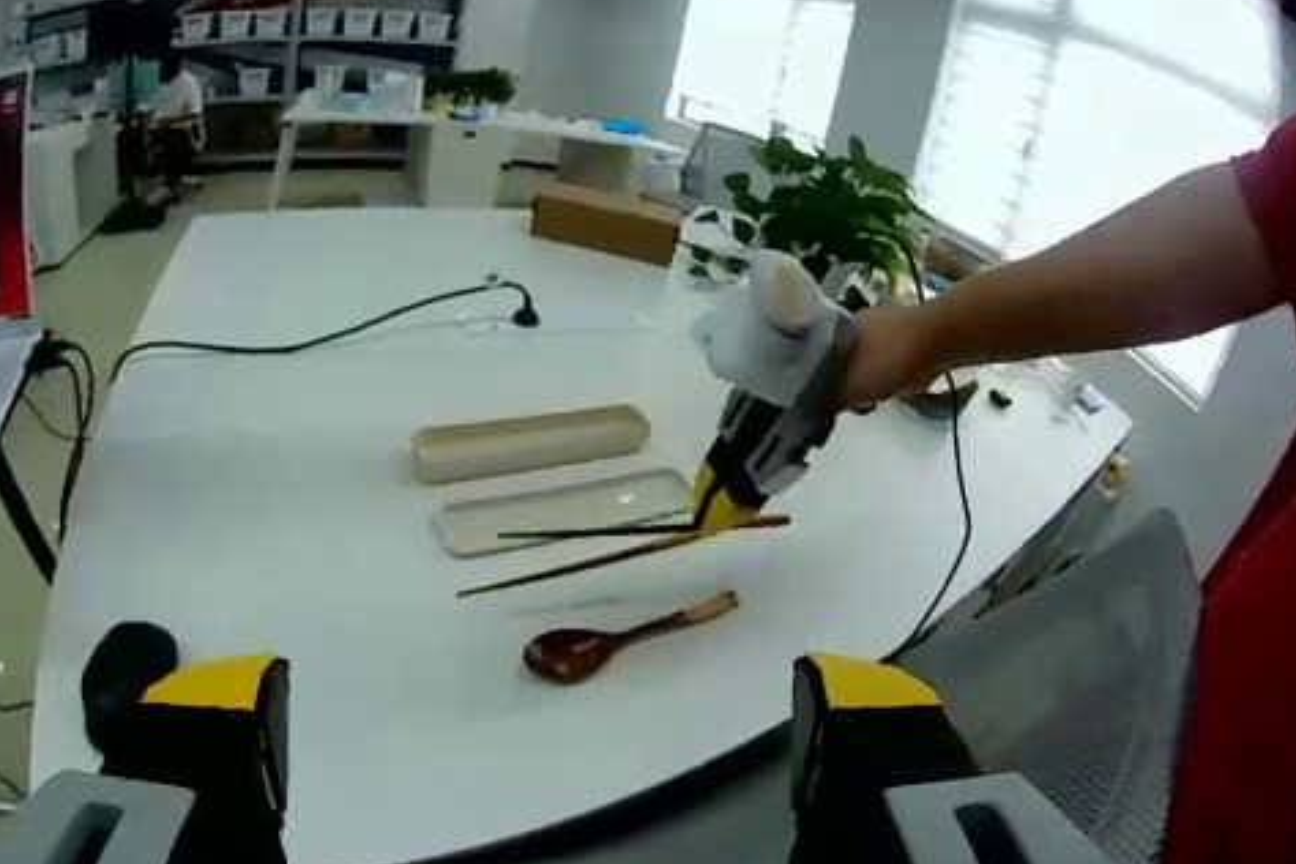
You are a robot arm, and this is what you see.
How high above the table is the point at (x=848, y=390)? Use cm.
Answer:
It's 20.8 cm up.
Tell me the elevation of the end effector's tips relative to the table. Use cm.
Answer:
I'd estimate 23.5 cm.
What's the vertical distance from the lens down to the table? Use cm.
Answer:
It's 34.3 cm up.
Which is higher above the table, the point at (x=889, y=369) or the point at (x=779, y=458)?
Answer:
The point at (x=889, y=369) is higher.
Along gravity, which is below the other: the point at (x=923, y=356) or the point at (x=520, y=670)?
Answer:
The point at (x=520, y=670) is lower.
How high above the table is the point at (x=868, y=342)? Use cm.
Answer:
It's 23.8 cm up.
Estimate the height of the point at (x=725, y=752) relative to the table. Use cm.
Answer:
Its height is 0.0 cm.
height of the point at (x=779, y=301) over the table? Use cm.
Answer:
It's 25.9 cm up.
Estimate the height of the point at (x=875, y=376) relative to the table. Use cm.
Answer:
Its height is 22.2 cm.
